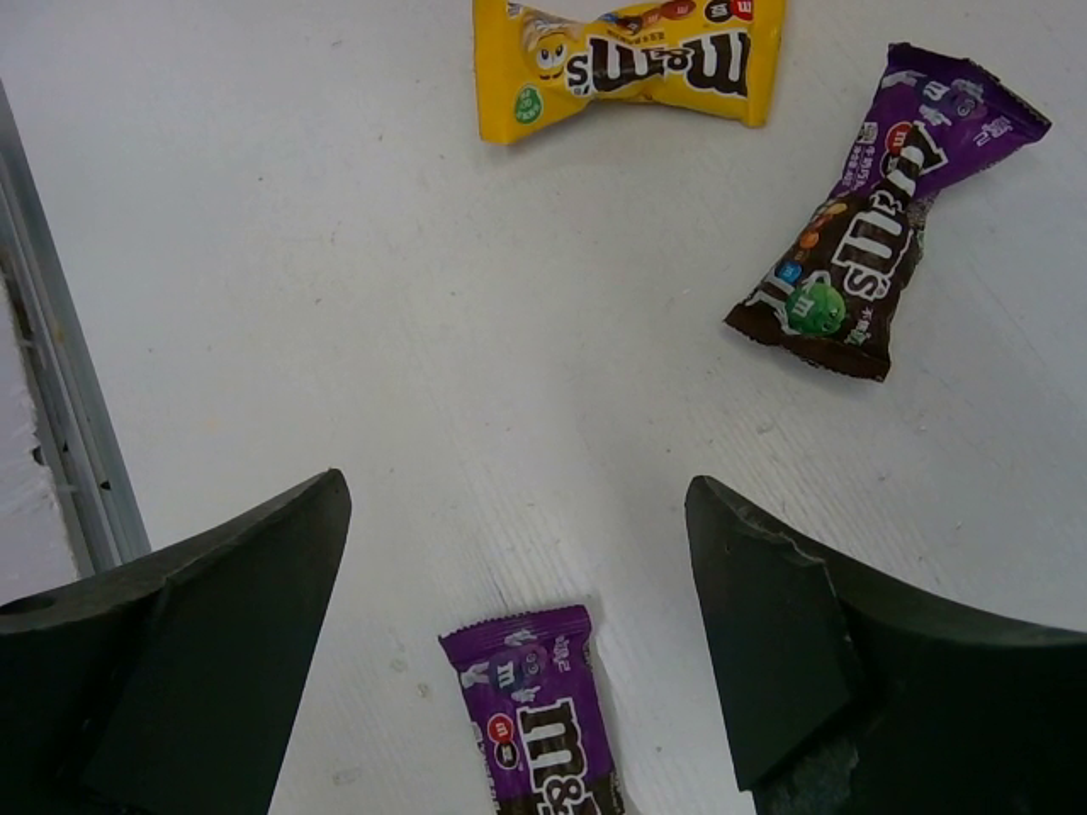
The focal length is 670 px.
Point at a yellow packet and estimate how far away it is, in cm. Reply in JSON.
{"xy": [627, 60], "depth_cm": 27.6}
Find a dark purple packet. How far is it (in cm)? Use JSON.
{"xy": [875, 211], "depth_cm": 23.7}
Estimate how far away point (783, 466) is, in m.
0.26
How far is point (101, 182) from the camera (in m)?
0.38
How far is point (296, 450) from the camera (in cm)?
31.9
